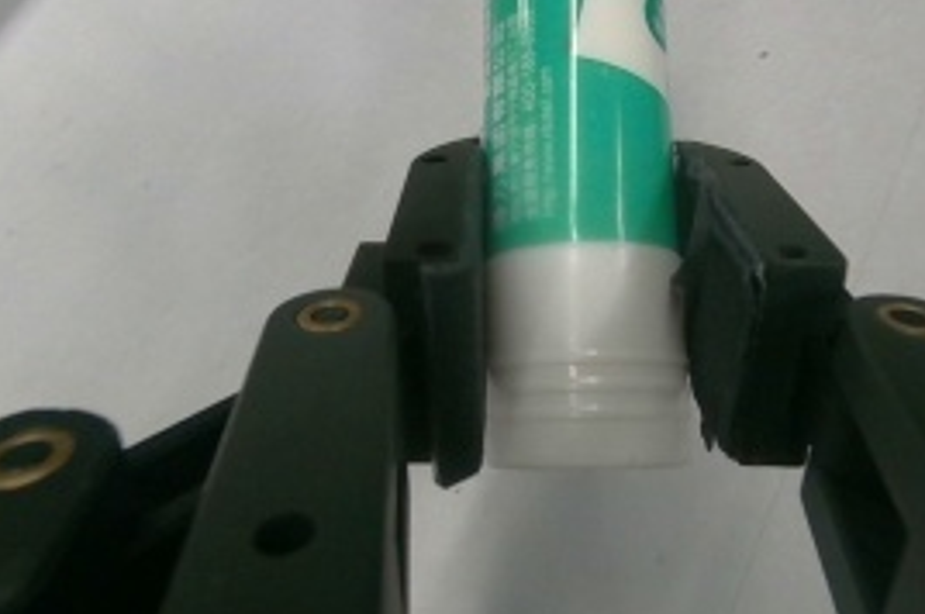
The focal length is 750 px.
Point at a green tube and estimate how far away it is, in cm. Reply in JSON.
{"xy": [571, 70], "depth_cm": 8.3}
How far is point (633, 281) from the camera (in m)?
0.078
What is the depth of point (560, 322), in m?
0.077
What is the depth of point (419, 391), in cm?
7.2
